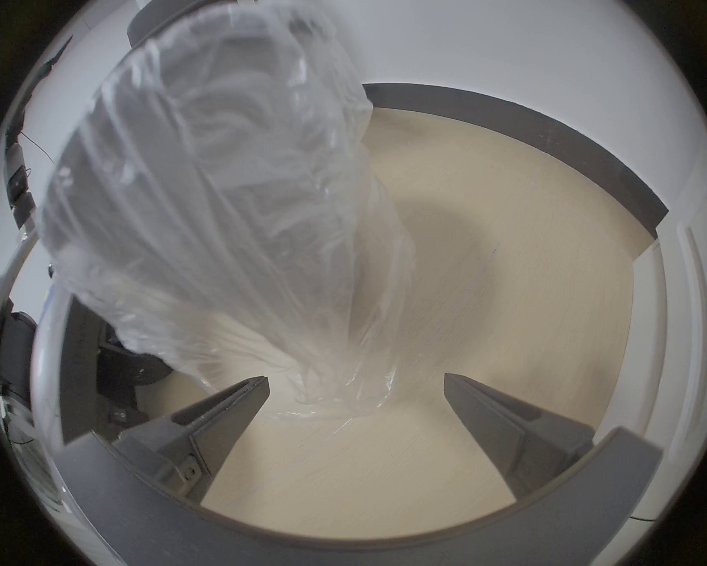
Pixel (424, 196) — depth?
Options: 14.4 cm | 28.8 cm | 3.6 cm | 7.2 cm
28.8 cm
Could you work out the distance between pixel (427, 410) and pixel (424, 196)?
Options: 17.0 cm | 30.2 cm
30.2 cm
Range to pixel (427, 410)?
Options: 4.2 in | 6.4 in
6.4 in
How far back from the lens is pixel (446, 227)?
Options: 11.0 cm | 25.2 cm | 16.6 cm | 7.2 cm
25.2 cm
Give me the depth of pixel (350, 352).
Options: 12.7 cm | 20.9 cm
20.9 cm
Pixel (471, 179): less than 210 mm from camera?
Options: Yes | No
No
